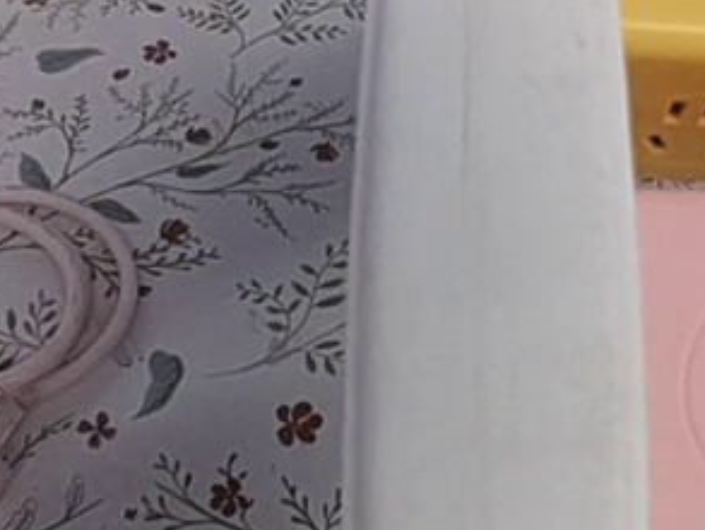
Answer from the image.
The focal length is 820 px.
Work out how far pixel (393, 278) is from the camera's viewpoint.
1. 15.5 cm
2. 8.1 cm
2
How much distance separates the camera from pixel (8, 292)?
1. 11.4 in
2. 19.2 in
1
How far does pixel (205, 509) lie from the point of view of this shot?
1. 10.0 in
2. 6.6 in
1
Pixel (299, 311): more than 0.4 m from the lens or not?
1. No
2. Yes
1
